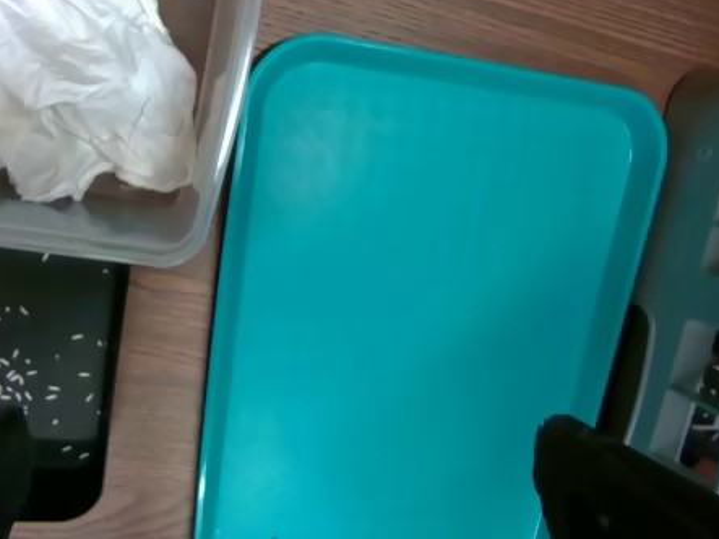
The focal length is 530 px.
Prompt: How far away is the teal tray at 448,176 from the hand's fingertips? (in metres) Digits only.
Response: 0.294

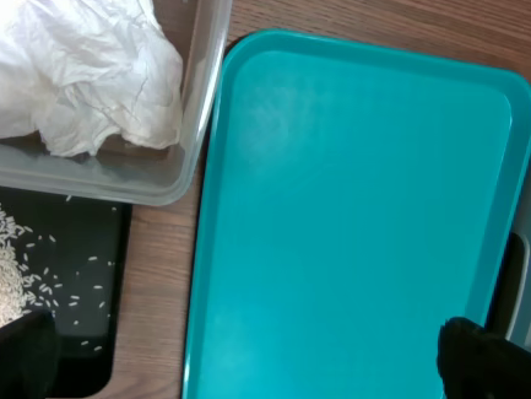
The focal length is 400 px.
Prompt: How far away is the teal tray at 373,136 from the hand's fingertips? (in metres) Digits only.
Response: 0.294

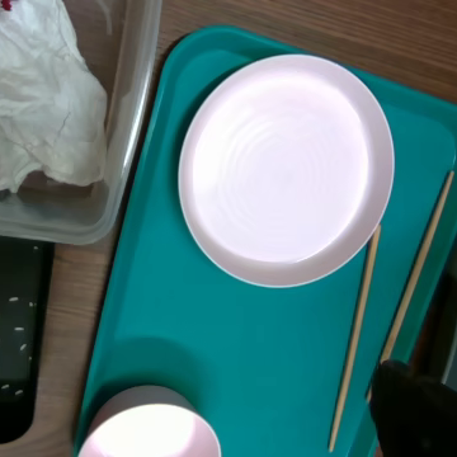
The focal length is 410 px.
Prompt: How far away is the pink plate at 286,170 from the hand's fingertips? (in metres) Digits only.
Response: 0.280

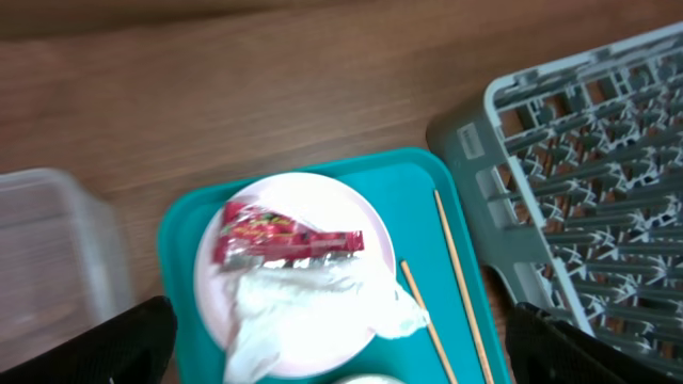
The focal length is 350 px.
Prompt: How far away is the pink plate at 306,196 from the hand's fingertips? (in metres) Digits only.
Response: 0.248

